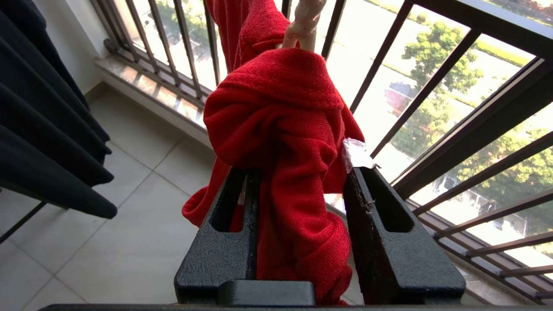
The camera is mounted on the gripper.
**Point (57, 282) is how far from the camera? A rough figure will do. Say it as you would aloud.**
One hundred twenty-nine centimetres.

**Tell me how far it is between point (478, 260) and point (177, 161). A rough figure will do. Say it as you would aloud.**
One hundred forty-five centimetres.

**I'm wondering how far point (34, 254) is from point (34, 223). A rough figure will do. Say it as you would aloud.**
Sixteen centimetres.

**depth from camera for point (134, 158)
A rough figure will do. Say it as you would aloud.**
One hundred fifty-four centimetres.

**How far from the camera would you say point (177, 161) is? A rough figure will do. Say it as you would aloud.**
One hundred fifty-three centimetres.

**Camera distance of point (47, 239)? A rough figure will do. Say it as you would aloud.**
One hundred thirty-seven centimetres.

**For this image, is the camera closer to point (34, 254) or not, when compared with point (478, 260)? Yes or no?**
No.

